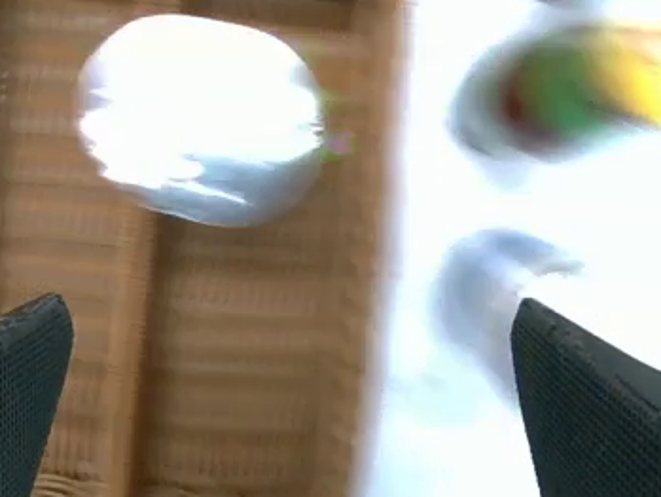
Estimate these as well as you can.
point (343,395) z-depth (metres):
0.323
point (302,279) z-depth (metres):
0.369
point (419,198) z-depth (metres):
0.371
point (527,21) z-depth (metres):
0.360
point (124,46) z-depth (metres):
0.207
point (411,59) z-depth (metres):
0.362
